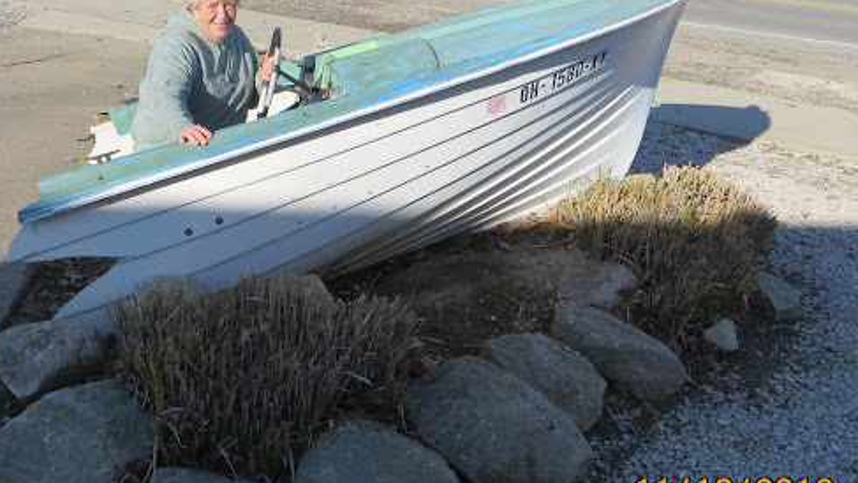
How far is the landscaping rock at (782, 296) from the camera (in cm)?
434.8
